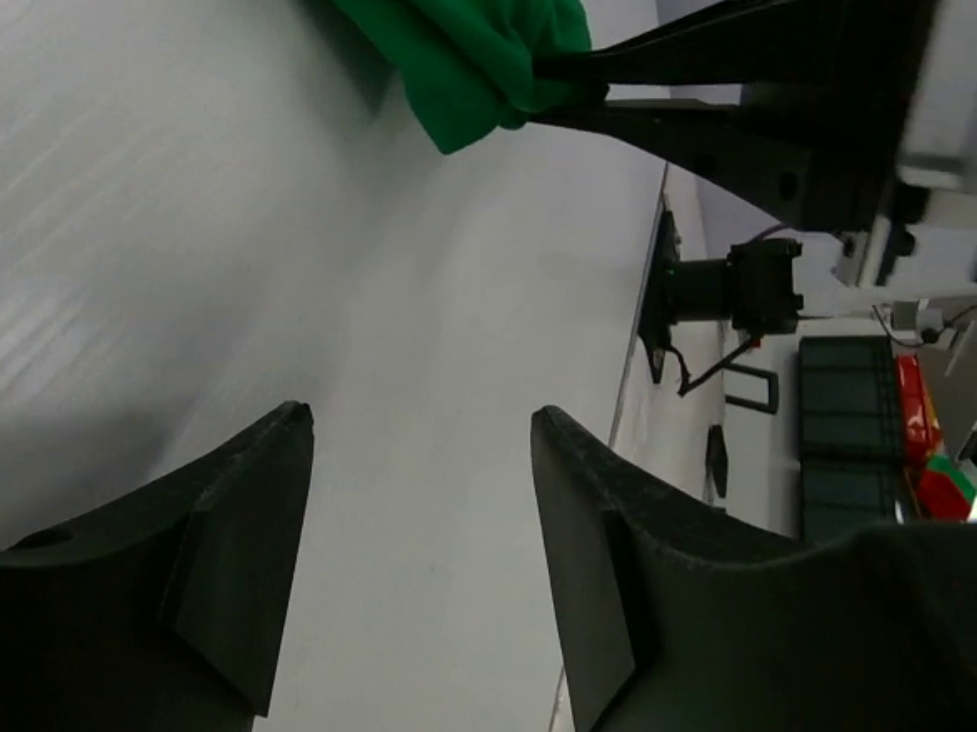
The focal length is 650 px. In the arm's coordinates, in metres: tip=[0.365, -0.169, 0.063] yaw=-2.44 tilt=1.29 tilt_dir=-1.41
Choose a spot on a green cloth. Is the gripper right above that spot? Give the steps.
Green cloth: pixel (460, 7)
Where the gripper would land: (256, 410)
Offset right in the picture ≈ 0.034 m
Offset up in the picture ≈ 0.118 m
Picture right, in the arm's axes = (cos(yaw), sin(yaw)) = (cos(-2.44), sin(-2.44)) = (-0.764, -0.645)
Picture up, in the arm's axes = (-sin(yaw), cos(yaw)) = (0.645, -0.764)
Move = offset right * picture right + offset up * picture up = 0.034 * (-0.764, -0.645) + 0.118 * (0.645, -0.764) = (0.050, -0.112) m
Goal = tip + move = (0.365, -0.169) + (0.050, -0.112) = (0.415, -0.281) m
Distance to move = sqrt(0.050^2 + (-0.112)^2) = 0.123 m
Lined up (within 0.02 m)? 0.123 >= 0.02, so no
